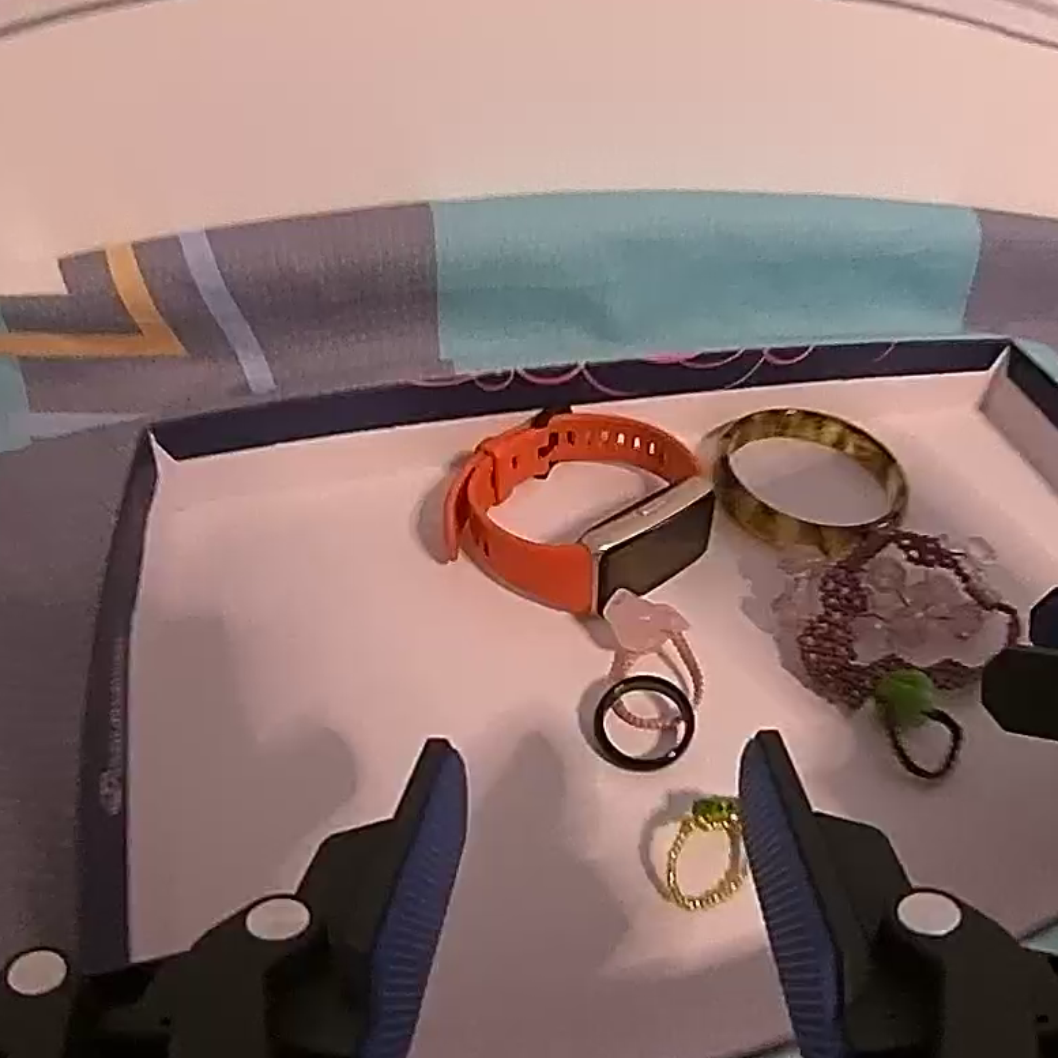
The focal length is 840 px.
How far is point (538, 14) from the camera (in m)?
0.257
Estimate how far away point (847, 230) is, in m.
0.335
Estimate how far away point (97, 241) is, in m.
0.260
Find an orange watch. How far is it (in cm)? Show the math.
Pixel: (656, 535)
Edge pixels: (470, 455), (696, 559)
Size in pixels = √((696 - 470)² + (559 - 455)²) = 249 px
Real size ≈ 6.6 cm
Depth = focal length × real size / size in pixels = 840 × 6.6 / 249 = 22.3 cm
